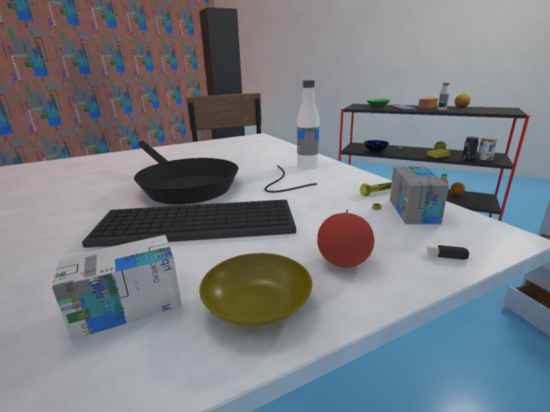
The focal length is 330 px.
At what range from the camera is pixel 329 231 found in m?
0.45

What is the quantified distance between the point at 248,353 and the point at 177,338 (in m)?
0.08

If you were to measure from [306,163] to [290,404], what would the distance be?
772mm

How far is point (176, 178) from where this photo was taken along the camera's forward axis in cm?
87.0

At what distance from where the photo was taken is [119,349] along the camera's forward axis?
0.35m

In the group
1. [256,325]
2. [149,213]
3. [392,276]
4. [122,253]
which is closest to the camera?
[256,325]

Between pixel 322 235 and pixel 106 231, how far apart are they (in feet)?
1.22

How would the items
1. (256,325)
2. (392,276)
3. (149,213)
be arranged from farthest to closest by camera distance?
(149,213)
(392,276)
(256,325)

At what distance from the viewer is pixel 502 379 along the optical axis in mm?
1128

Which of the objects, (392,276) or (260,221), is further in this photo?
(260,221)

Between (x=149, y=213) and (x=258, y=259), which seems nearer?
(x=258, y=259)

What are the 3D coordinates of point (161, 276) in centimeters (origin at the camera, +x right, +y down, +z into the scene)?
(-13.2, 8.2, 38.6)

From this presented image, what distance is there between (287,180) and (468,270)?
18.48 inches

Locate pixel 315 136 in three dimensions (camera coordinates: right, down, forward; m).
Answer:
(0.110, -0.187, 0.890)

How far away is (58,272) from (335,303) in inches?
12.47

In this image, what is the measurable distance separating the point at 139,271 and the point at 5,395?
0.15 metres

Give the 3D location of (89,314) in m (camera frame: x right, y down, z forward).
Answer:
(-0.204, 0.120, 0.364)

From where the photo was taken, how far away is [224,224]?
0.58 meters

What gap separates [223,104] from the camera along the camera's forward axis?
187.2cm

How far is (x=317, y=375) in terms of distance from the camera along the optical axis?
34.5cm

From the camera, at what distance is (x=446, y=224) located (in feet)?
1.96

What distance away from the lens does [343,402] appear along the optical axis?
1066mm

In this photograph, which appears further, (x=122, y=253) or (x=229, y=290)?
(x=229, y=290)
